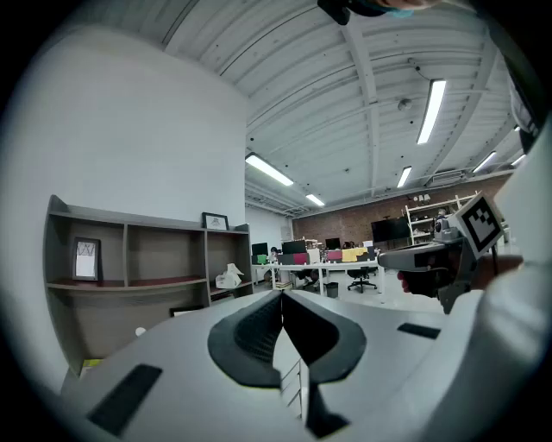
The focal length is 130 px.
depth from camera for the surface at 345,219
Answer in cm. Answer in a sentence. The estimated depth of the surface at 345,219 from the camera is 462.5 cm.
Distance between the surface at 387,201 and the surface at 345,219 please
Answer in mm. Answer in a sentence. The segment joining the surface at 387,201 and the surface at 345,219 has a length of 1782 mm.
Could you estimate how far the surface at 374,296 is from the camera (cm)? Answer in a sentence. The surface at 374,296 sits 199.8 cm from the camera.
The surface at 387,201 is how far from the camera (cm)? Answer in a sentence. Measured from the camera, the surface at 387,201 is 397.2 cm away.
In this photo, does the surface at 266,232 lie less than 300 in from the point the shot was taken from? Yep.
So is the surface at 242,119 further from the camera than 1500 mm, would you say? Nope.
